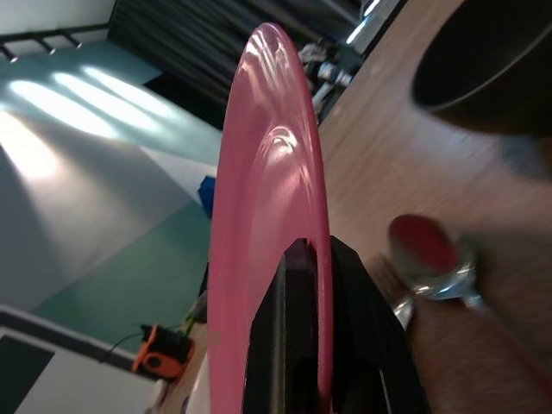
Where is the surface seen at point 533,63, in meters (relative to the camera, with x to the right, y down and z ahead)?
(0.103, -0.056, 0.140)

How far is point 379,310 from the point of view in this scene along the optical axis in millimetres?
73

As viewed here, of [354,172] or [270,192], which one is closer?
[270,192]

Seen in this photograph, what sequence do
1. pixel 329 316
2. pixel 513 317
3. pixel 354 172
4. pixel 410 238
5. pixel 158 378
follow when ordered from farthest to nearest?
pixel 158 378
pixel 354 172
pixel 410 238
pixel 513 317
pixel 329 316

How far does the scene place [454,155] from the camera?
26.1 centimetres

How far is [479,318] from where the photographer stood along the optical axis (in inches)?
6.68

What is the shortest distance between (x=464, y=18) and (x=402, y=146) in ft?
0.496

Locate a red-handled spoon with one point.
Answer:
(428, 251)

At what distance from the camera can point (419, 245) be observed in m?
0.211

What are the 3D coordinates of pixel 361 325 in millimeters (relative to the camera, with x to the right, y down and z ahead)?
(17, 24, 68)

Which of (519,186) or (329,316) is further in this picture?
(519,186)

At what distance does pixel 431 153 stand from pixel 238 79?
0.611ft

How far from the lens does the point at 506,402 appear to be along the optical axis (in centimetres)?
14.2

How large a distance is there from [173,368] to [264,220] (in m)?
0.708

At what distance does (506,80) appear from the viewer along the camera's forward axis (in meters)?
0.146

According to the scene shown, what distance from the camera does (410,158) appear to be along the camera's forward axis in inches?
12.77

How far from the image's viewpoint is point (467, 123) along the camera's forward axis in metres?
0.177
